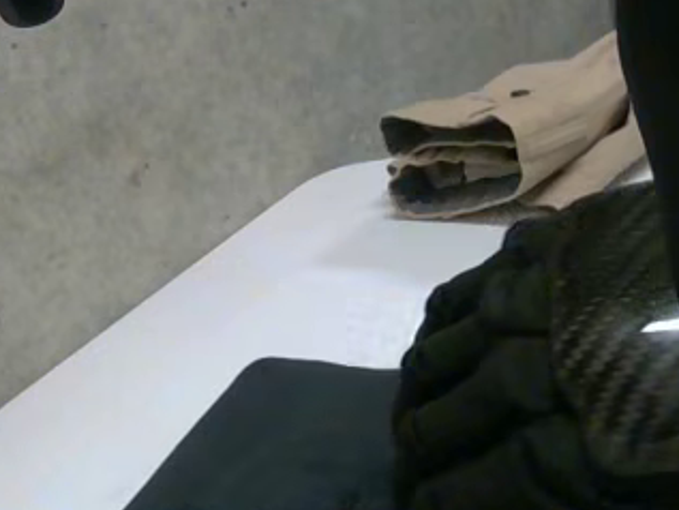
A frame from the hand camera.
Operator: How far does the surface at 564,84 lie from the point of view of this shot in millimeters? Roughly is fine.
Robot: around 605 mm
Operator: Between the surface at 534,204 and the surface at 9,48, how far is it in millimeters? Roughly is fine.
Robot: around 464 mm
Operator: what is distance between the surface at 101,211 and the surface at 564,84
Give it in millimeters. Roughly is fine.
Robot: around 426 mm
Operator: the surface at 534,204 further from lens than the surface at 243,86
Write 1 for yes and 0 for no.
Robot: 0
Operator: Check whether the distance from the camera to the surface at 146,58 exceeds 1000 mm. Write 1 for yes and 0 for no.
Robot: 0
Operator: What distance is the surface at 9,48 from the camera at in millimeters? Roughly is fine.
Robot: around 719 mm
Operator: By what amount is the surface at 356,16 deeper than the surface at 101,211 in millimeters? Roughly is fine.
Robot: around 293 mm
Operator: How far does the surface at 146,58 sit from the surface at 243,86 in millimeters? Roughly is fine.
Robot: around 128 mm
